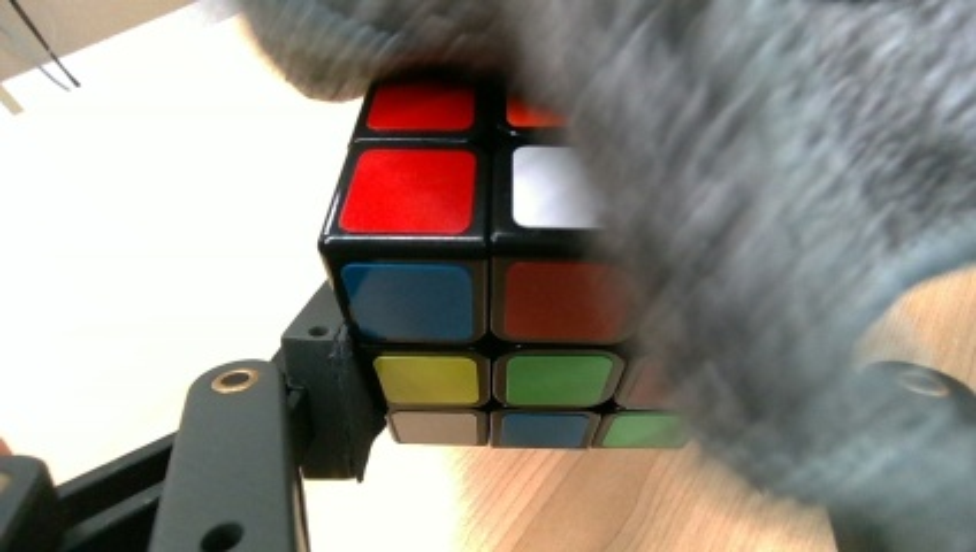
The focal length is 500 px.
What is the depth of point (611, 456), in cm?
16.6
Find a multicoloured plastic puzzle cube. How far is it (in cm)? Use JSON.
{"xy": [489, 311], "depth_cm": 8.0}
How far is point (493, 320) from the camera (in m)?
0.081
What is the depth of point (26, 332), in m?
0.227
